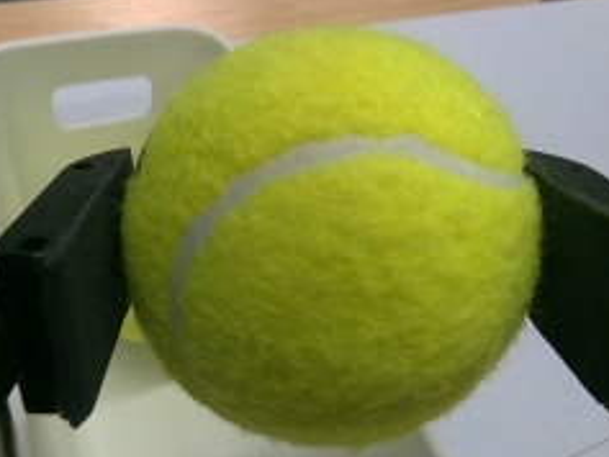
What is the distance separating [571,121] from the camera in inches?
15.17

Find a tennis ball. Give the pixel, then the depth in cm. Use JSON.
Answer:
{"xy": [332, 237], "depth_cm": 7.4}

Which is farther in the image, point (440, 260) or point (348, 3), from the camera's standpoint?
point (348, 3)

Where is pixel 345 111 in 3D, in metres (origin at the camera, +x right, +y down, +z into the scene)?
(0.006, -0.016, 0.078)

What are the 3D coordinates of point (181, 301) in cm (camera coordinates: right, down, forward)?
(-1.9, 1.1, 8.4)

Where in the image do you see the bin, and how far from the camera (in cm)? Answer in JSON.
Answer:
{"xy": [16, 93], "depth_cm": 22.1}

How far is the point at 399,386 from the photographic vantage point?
0.08 m

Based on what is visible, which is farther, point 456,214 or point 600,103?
point 600,103

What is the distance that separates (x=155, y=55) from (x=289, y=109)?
0.563 ft

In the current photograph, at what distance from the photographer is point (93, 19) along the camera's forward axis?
0.40 metres

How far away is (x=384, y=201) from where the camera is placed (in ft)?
0.24

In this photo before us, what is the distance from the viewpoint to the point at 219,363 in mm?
82

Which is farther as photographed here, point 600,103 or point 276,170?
point 600,103

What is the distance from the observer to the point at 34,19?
390 millimetres

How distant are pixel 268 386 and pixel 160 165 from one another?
3.8cm

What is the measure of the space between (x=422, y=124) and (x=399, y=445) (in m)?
0.11

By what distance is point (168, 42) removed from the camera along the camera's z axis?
22.8cm

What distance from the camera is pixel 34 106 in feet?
0.75
